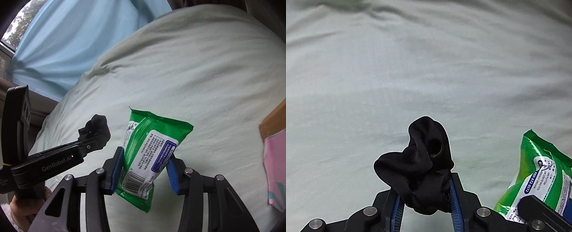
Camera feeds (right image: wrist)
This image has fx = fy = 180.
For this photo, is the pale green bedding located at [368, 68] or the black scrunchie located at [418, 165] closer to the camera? black scrunchie
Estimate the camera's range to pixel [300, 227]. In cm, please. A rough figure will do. 14
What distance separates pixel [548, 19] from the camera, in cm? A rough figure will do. 34
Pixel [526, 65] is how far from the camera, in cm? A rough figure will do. 27
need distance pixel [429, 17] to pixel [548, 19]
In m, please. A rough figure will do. 0.32
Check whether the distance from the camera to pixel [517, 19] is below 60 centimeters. Yes
